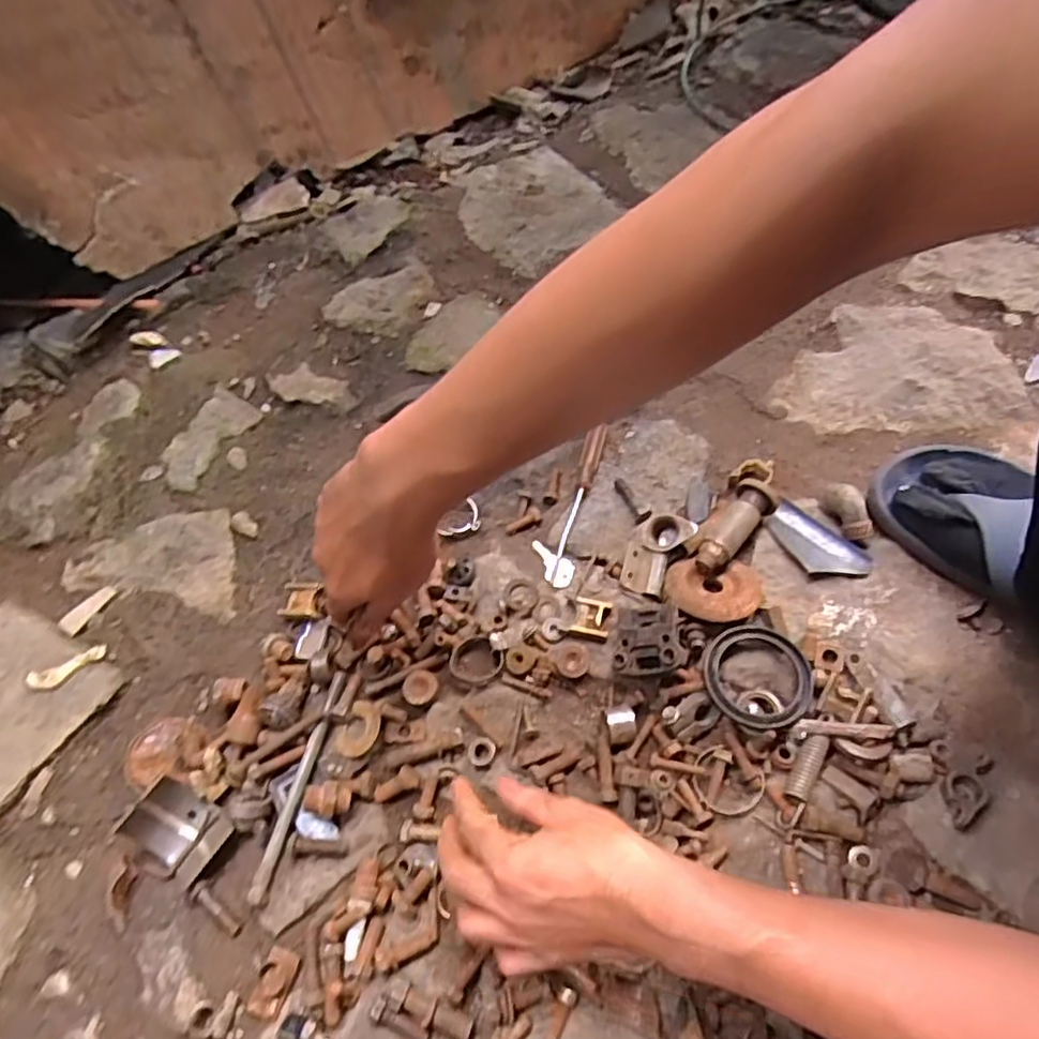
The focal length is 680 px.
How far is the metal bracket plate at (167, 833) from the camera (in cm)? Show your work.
Edge pixels: (136, 802), (211, 862)
True size ~ 6.8 cm
Apparent size = sqrt((211 - 136)**2 + (862 - 802)**2) = 96 px
Distance = focal length * true size / apparent size = 680 * 6.8 / 96 = 48.2 cm
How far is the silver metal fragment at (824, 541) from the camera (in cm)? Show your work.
Edge pixels: (768, 515), (863, 577)
True size ~ 9.1 cm
Apparent size = sqrt((863 - 768)**2 + (577 - 515)**2) = 113 px
Distance = focal length * true size / apparent size = 680 * 9.1 / 113 = 54.8 cm
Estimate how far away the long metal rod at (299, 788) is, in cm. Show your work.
Edge pixels: (343, 672), (252, 906)
True size ~ 17.9 cm
Apparent size = sqrt((343 - 252)**2 + (906 - 672)**2) = 251 px
Distance = focal length * true size / apparent size = 680 * 17.9 / 251 = 48.5 cm
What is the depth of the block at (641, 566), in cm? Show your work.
Edge pixels: (649, 550), (637, 595)
True size ~ 3.7 cm
Apparent size = sqrt((649 - 637)**2 + (595 - 550)**2) = 47 px
Distance = focal length * true size / apparent size = 680 * 3.7 / 47 = 53.5 cm
